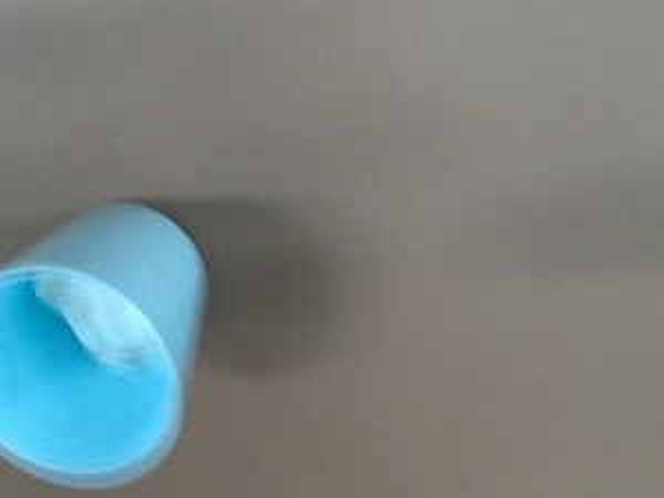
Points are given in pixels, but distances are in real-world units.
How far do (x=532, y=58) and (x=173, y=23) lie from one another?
0.12 meters

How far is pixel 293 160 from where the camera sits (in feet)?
1.03

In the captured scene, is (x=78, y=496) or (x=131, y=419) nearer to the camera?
(x=131, y=419)

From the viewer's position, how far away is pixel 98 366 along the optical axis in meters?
0.30

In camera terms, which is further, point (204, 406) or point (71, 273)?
point (204, 406)

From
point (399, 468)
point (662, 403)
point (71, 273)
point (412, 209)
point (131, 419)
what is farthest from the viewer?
point (399, 468)

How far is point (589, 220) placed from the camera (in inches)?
12.39

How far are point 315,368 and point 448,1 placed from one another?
151 millimetres

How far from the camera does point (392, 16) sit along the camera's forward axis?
0.29 metres

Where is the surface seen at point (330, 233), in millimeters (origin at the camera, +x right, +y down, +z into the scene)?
(-1, -6, 324)

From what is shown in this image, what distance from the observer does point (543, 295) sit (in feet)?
1.08

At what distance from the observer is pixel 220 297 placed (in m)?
0.34

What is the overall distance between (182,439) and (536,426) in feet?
0.48

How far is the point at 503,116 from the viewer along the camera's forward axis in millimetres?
302

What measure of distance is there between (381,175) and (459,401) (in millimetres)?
99

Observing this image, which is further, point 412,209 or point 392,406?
point 392,406

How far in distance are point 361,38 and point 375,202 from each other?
0.196 ft

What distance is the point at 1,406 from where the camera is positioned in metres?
0.25

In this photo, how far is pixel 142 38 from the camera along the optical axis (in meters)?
0.30

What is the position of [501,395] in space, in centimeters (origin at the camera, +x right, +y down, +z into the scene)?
(6.5, 5.7, 34.7)

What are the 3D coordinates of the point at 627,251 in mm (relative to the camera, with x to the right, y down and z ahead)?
(103, 1, 319)

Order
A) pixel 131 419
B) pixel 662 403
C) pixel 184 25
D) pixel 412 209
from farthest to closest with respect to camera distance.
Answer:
pixel 662 403
pixel 412 209
pixel 184 25
pixel 131 419

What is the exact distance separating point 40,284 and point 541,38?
18.9 cm
